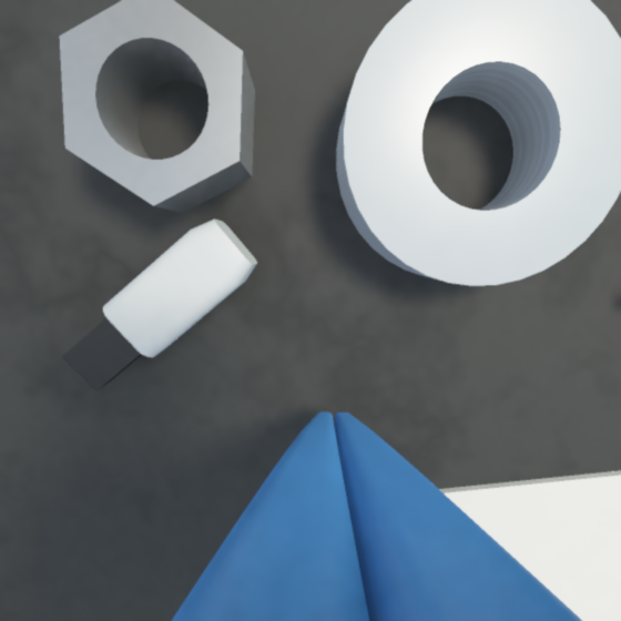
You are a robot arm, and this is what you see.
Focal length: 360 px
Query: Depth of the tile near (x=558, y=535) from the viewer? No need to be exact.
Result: about 12 cm
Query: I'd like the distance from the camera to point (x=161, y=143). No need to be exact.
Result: about 10 cm
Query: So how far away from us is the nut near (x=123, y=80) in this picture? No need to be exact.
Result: about 9 cm
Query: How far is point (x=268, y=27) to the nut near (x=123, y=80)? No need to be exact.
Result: about 4 cm
